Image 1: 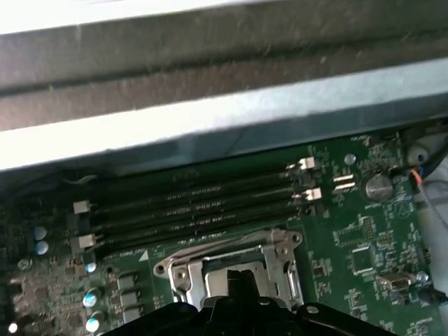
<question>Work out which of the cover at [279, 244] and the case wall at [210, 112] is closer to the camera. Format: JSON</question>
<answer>{"result": "case wall"}</answer>
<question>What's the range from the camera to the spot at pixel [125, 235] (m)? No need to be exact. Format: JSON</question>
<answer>{"result_m": 0.18}</answer>
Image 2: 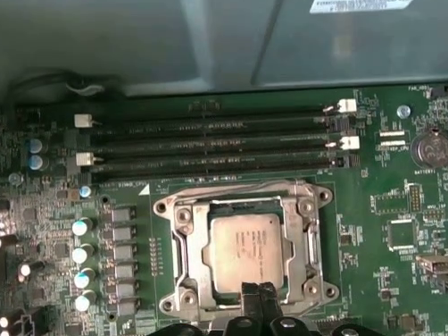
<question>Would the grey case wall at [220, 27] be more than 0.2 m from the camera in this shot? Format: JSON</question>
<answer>{"result": false}</answer>
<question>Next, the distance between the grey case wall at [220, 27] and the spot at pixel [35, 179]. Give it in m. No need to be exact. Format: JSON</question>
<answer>{"result_m": 0.15}</answer>
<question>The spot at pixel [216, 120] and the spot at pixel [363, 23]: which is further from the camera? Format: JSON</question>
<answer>{"result": "spot at pixel [216, 120]"}</answer>
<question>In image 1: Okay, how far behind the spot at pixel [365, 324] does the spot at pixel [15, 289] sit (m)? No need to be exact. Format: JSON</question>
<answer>{"result_m": 0.08}</answer>
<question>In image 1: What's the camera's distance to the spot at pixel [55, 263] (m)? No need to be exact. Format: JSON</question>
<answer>{"result_m": 0.18}</answer>
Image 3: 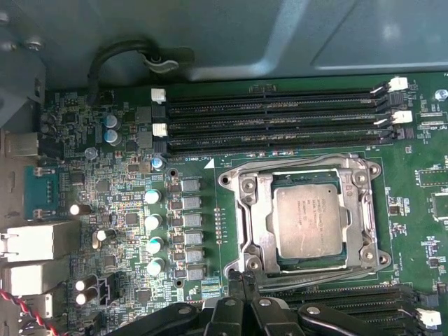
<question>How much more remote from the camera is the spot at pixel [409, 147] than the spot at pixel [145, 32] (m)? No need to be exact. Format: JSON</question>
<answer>{"result_m": 0.05}</answer>
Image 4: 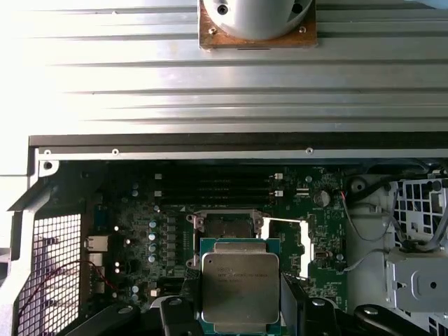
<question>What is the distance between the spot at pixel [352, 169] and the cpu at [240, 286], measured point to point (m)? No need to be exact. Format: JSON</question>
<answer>{"result_m": 0.25}</answer>
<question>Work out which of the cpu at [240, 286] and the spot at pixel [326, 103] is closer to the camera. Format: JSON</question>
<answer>{"result": "cpu at [240, 286]"}</answer>
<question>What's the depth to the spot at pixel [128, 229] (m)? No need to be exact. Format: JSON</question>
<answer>{"result_m": 0.34}</answer>
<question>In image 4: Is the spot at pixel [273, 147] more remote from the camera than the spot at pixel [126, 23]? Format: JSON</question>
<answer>{"result": false}</answer>
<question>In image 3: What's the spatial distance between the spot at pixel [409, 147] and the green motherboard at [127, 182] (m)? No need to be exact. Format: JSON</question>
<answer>{"result_m": 0.18}</answer>
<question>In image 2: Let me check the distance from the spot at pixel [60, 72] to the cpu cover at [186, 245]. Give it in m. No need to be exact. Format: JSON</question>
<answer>{"result_m": 0.11}</answer>
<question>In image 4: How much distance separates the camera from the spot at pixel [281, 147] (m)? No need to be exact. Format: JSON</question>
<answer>{"result_m": 0.19}</answer>
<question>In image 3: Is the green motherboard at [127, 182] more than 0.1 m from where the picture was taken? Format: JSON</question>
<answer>{"result": true}</answer>
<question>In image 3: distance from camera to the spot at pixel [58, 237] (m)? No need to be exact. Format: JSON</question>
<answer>{"result_m": 0.14}</answer>
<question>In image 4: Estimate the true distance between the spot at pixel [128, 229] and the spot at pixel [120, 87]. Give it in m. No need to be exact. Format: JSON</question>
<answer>{"result_m": 0.19}</answer>
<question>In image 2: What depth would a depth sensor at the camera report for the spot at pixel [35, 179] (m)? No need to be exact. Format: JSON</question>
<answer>{"result_m": 0.21}</answer>
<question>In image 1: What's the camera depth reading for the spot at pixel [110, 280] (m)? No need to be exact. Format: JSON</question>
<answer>{"result_m": 0.18}</answer>
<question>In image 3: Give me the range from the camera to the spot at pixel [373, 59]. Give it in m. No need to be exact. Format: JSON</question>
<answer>{"result_m": 0.17}</answer>
